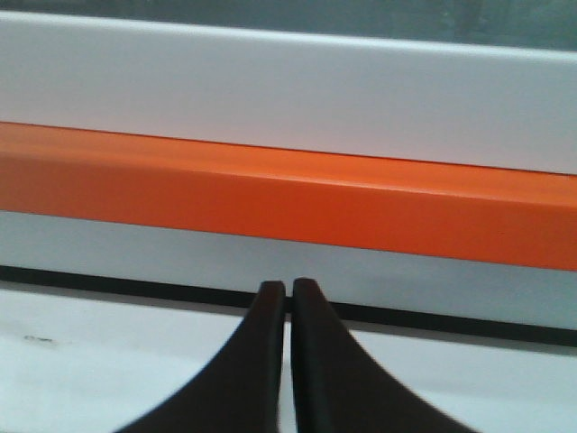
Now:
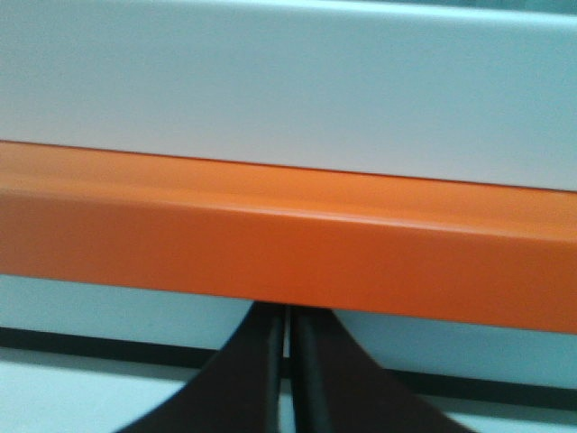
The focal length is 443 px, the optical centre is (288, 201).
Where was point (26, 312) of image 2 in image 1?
[107, 259]
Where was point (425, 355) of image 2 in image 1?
[417, 293]
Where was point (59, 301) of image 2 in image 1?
[133, 250]
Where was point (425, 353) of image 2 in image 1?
[416, 291]
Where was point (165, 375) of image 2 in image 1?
[214, 308]
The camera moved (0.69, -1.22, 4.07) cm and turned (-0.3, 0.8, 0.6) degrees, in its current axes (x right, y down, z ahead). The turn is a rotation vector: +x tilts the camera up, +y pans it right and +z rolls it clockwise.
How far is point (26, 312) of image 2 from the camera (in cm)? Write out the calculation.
In image 1: (107, 259)
Lens distortion: small
Corrected for the turn = (107, 259) rotated by (0.3, -0.8, -0.6) degrees = (100, 259)
Parallax in x = 100 - 26 = 74 px
Pixels from centre = 100 - 288 = -188 px
Depth = (focal length * move right - pixels from centre * move ahead) / parallax = (443 * 0.69 - (-188) * 4.07) / 74 = (305.67 - (-765.16)) / 74 = 1070.83 / 74 = 14.5 cm
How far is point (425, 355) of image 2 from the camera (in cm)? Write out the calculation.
In image 1: (417, 293)
Lens distortion: small
Corrected for the turn = (417, 293) rotated by (0.3, -0.8, -0.6) degrees = (411, 289)
Parallax in y = 289 - 355 = -66 px
Pixels from centre = 289 - 201 = 88 px
Depth = (focal length * move down - pixels from centre * move ahead) / parallax = (443 * (-1.22) - 88 * 4.07) / (-66) = (-540.46 - 358.16) / (-66) = -898.62 / (-66) = 13.6 cm
